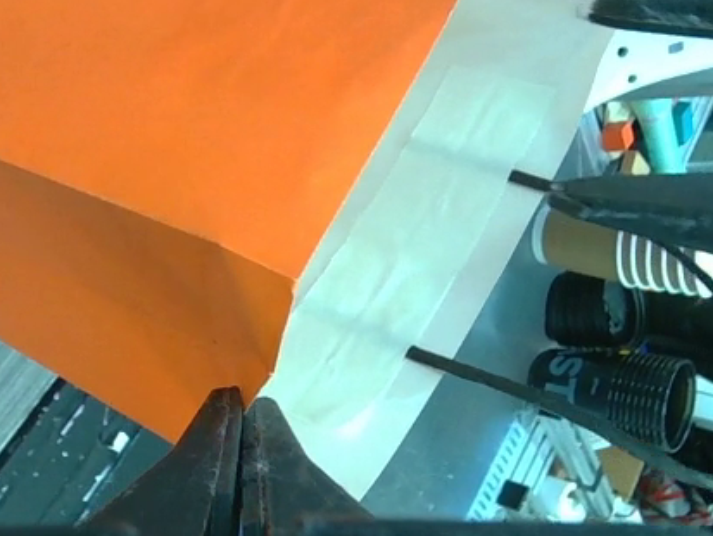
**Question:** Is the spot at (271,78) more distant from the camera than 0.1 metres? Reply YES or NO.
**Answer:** YES

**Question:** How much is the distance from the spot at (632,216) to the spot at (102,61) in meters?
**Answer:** Best guess: 0.122 metres.

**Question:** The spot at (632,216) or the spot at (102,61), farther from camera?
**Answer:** My answer is the spot at (632,216).

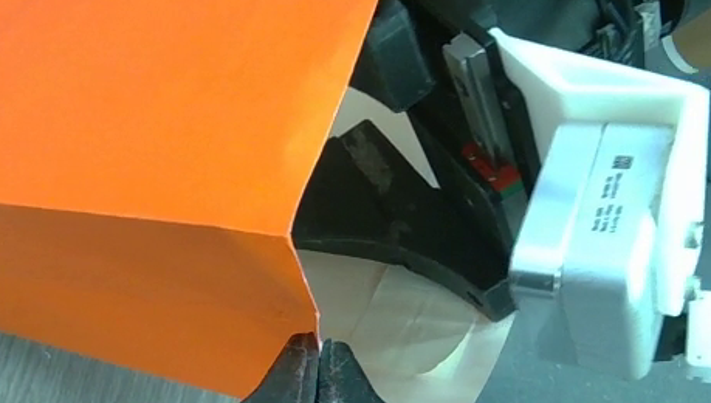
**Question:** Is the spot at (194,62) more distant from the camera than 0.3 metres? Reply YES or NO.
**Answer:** NO

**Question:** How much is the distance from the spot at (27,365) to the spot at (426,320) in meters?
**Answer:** Best guess: 0.221 metres.

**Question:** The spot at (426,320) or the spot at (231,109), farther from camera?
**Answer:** My answer is the spot at (426,320).

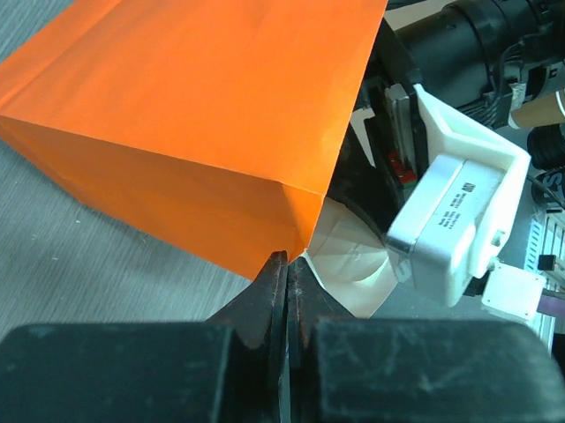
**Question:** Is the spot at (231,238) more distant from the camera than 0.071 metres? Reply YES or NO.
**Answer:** YES

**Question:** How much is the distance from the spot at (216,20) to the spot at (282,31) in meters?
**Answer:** Best guess: 0.039 metres.

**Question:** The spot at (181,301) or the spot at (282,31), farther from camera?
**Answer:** My answer is the spot at (181,301).

